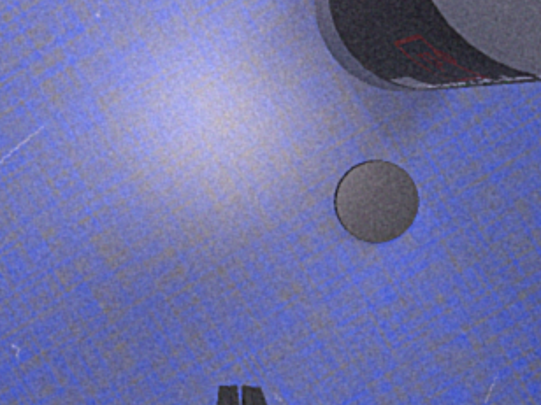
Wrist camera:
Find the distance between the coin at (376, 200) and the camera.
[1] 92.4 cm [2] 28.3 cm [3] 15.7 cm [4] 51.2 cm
3
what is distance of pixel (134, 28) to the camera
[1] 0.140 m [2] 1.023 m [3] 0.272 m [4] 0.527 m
1
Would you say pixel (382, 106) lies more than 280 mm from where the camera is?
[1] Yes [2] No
2
